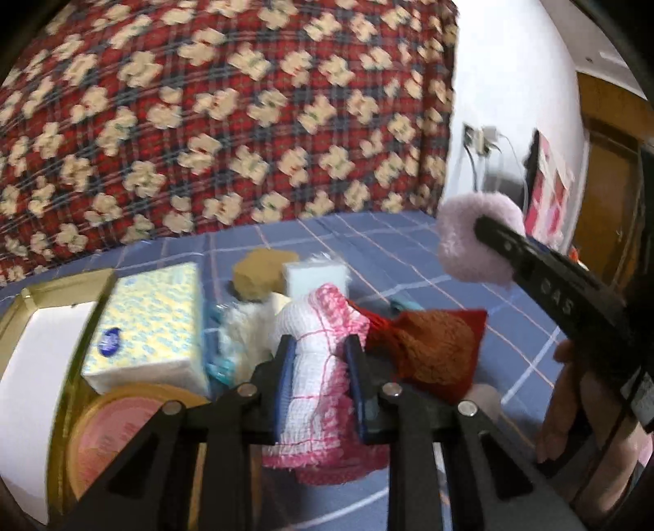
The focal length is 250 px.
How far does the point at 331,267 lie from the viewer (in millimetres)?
234

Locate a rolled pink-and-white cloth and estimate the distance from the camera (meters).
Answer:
(313, 368), 0.103 meters

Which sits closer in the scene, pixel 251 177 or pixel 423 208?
pixel 251 177

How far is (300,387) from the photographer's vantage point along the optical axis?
9.7cm

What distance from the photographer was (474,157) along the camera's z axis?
66.1 cm

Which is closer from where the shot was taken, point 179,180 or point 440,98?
point 179,180

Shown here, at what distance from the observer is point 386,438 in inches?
2.47

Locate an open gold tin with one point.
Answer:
(49,294)

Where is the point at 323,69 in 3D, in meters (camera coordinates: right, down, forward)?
(0.007, -0.420, 0.369)

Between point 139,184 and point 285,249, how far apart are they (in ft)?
0.969

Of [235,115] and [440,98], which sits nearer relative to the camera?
[235,115]

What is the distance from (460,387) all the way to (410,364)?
47mm

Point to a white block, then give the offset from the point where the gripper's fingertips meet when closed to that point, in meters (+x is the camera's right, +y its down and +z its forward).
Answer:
(315, 278), offset (-0.004, -0.036, 0.099)

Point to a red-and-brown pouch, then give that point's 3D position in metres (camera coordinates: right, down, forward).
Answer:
(433,347), at (0.086, 0.052, 0.170)

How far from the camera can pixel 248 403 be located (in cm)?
7.1

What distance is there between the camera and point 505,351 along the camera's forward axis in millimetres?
208

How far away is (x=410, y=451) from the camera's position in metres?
0.049

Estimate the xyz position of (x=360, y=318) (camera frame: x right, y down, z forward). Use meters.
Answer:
(0.022, 0.021, 0.131)

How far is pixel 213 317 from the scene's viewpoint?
23.2cm

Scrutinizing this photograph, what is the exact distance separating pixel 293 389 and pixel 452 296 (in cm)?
27.6

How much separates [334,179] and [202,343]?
445mm

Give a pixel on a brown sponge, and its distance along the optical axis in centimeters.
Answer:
(262, 274), 25.0 centimeters

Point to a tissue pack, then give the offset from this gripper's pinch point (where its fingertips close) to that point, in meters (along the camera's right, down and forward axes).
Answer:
(151, 323), offset (-0.121, -0.003, 0.019)
